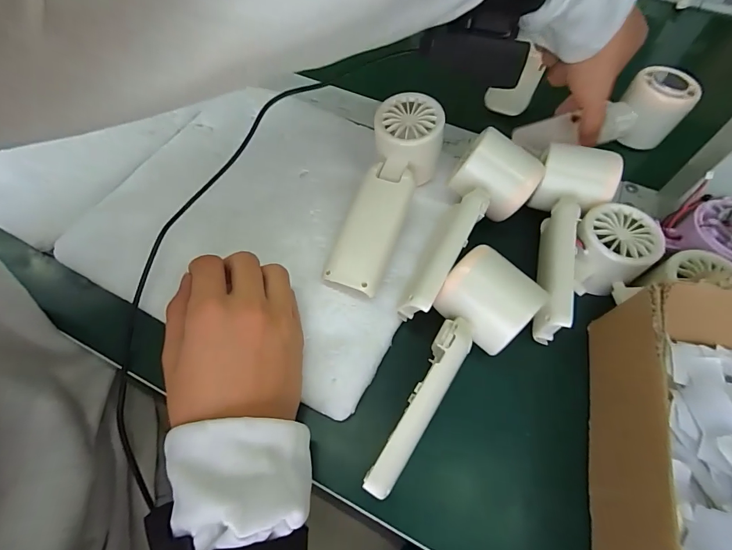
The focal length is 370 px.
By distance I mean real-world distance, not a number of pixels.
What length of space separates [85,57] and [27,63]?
2.4 centimetres

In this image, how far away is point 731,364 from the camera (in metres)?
0.234

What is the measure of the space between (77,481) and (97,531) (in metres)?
0.048

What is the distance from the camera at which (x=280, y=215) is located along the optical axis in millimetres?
306

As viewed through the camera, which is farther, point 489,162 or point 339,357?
point 489,162

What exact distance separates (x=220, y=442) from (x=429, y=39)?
276mm

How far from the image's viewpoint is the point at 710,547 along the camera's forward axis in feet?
0.617

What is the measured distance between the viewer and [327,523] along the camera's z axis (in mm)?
310

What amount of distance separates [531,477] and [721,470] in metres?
0.098

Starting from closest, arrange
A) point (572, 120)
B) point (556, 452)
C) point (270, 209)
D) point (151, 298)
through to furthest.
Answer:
point (556, 452), point (151, 298), point (270, 209), point (572, 120)

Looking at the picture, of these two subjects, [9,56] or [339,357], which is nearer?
[9,56]

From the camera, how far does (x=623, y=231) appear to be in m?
0.262

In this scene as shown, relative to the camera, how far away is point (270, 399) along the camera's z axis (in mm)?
205

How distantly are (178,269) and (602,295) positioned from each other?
0.322 metres

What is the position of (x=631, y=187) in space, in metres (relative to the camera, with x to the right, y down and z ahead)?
(0.239, -0.078, 0.333)

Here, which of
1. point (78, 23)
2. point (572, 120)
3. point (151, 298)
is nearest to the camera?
point (78, 23)

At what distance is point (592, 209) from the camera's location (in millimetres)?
272

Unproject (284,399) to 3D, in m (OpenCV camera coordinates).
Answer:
(-0.047, 0.071, 0.211)

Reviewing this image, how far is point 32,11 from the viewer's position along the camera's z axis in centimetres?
15.2

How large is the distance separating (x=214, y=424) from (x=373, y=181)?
195 millimetres

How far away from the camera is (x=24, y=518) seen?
21.9cm

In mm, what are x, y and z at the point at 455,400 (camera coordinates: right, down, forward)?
(62, 87, 256)
